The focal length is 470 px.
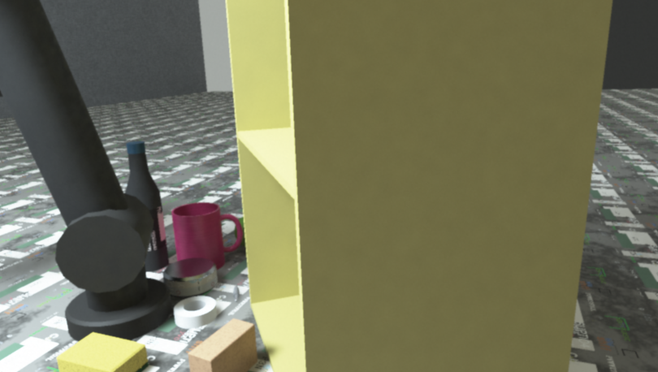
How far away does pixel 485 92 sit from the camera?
1.215 ft

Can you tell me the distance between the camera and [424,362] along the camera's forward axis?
16.44 inches

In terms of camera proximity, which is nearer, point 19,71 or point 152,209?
point 19,71

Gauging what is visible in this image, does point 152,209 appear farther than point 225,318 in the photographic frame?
Yes

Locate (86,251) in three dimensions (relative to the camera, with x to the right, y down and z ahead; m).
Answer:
(-0.310, 0.084, 0.603)

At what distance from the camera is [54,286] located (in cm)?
80.6

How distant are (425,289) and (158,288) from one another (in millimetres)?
465

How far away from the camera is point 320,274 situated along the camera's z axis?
1.193 ft

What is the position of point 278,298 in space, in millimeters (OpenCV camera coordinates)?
(-78, 173, 724)

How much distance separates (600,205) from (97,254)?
109.4 cm

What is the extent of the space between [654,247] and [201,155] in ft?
5.00

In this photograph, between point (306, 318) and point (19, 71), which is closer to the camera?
point (306, 318)

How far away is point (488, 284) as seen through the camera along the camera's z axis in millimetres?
419

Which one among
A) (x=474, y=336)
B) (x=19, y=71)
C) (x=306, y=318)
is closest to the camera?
(x=306, y=318)

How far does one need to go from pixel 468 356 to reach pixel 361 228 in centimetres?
17.4

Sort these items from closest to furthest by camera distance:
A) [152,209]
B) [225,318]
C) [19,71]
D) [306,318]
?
[306,318] < [19,71] < [225,318] < [152,209]

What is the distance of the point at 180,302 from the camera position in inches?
27.56

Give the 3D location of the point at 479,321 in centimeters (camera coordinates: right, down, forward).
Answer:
(13.6, 12.2, 42.6)

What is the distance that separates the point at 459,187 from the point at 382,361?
16.2 cm

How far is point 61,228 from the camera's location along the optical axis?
1.09 m

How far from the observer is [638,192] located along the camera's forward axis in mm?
1233

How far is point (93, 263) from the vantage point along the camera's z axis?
610 millimetres

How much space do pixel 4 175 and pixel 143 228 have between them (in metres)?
1.34
